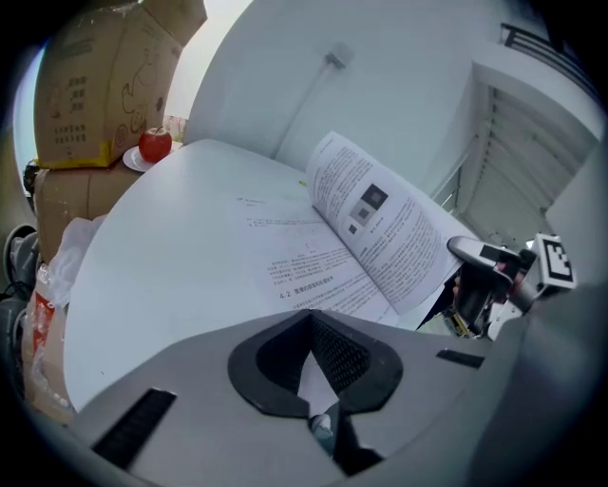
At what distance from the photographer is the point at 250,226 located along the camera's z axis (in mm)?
185

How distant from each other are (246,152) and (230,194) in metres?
0.290

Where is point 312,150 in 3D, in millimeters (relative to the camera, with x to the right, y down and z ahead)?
(26, -408, 573)

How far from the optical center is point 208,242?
0.445 feet

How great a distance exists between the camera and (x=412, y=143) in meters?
0.721

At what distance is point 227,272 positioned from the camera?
129mm

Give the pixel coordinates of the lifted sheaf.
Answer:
(389,228)

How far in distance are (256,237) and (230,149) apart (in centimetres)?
36.0

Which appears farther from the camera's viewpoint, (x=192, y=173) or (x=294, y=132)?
(x=294, y=132)

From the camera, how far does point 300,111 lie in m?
0.433

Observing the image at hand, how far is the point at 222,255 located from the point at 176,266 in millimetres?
47

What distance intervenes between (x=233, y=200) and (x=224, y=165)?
5.57 inches

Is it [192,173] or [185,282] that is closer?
[185,282]

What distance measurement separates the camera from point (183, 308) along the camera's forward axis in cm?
8.6

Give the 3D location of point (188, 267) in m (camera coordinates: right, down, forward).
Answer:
(-0.106, 0.023, 0.107)

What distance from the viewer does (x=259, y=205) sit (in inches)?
9.05

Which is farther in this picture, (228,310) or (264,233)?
(264,233)

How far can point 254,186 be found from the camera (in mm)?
265
